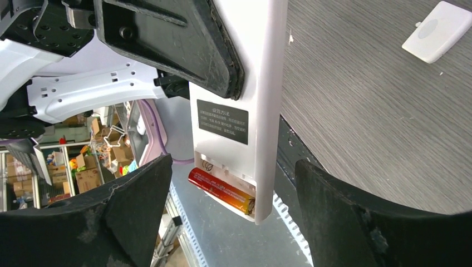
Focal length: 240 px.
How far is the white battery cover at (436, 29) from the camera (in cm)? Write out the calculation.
Real span ≈ 3.7 cm
Edges: (424, 18), (453, 45)
Apparent span = √((453 - 424)² + (45 - 18)²) = 40 px
Distance from the camera = focal length × real span / apparent span = 240 × 3.7 / 40 = 22.2 cm
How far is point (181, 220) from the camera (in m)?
0.730
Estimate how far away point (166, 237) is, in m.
0.771
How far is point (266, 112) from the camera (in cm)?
10.5
